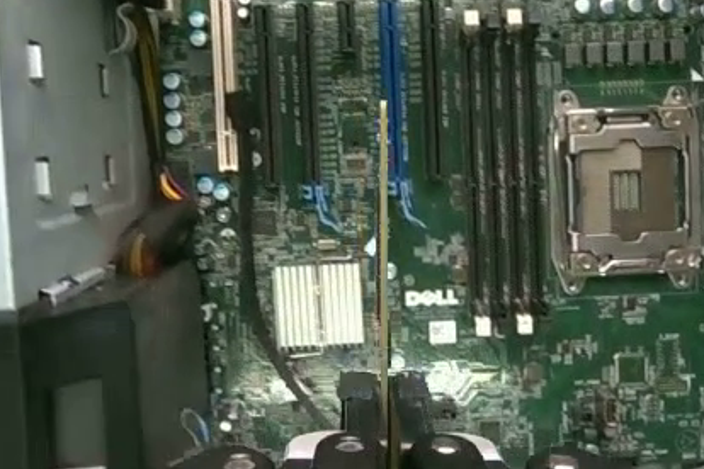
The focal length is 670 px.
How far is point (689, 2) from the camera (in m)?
0.34
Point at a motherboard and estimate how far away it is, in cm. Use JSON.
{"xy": [575, 58], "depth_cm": 33.0}
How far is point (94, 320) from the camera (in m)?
0.22
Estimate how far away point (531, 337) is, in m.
0.34
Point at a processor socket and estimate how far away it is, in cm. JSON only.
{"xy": [624, 162], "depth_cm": 33.5}
